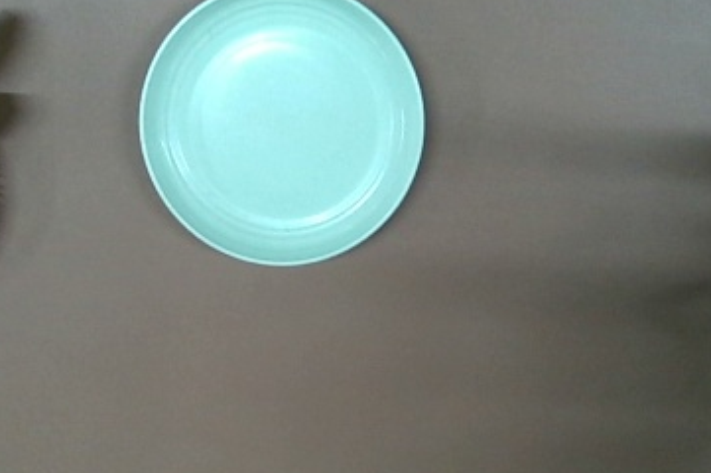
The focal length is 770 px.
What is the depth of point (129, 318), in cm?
60.5
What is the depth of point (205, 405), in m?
0.625
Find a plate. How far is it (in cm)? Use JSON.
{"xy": [282, 109], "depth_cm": 54.9}
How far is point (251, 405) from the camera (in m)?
0.624
